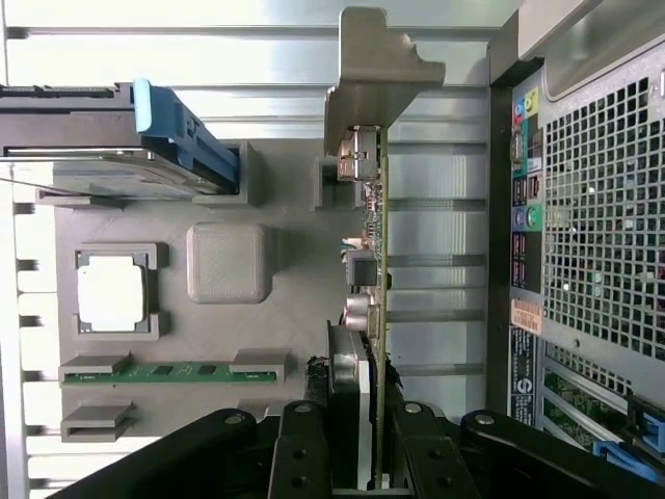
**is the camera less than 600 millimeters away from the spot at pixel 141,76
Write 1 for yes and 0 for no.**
1

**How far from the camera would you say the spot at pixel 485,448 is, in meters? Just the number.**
0.095

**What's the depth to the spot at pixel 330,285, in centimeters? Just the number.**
28.6

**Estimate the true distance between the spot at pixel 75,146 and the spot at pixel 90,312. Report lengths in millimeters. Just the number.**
172

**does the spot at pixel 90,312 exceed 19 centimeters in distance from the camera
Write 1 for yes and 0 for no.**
1

